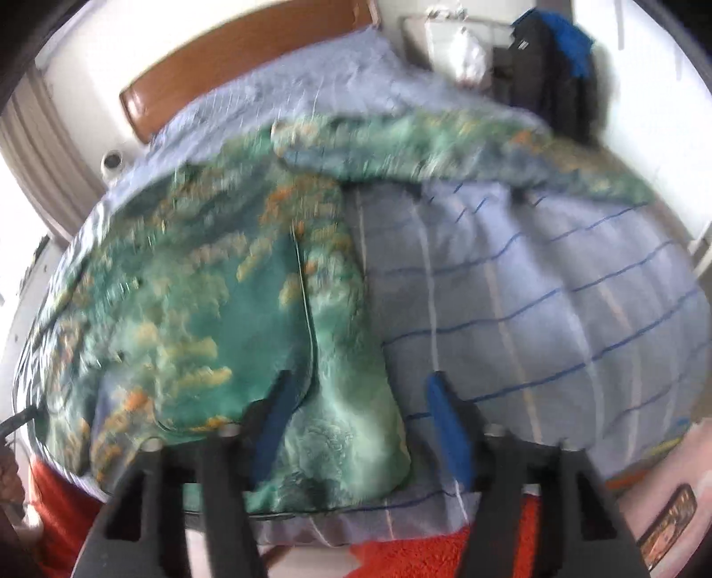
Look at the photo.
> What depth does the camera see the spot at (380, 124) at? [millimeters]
308 mm
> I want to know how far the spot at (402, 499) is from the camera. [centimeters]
12.0 cm
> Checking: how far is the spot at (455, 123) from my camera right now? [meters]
0.258 m
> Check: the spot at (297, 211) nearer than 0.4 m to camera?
yes
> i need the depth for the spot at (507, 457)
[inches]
2.3 in
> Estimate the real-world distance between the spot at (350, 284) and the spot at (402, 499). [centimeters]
13.2 cm
